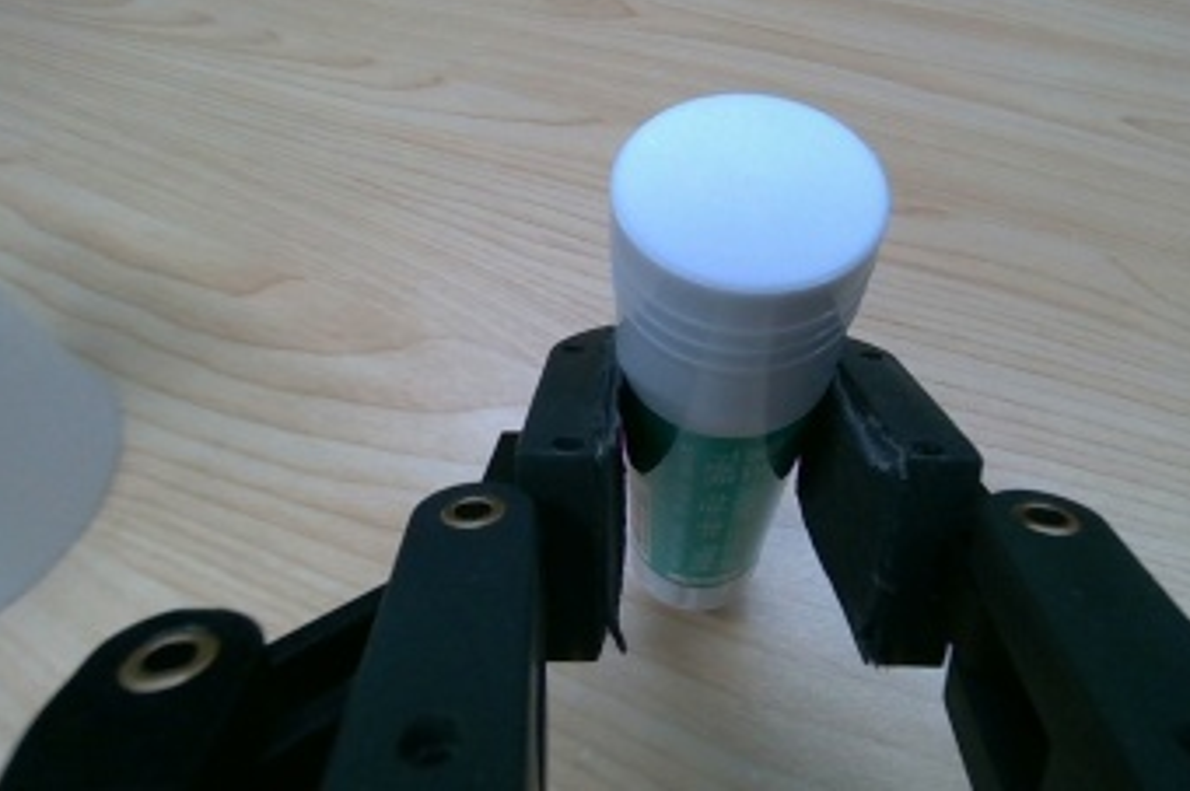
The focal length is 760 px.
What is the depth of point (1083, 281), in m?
0.199
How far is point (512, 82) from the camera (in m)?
0.269
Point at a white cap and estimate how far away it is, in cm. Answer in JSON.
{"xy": [750, 183], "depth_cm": 7.4}
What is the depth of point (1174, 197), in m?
0.214
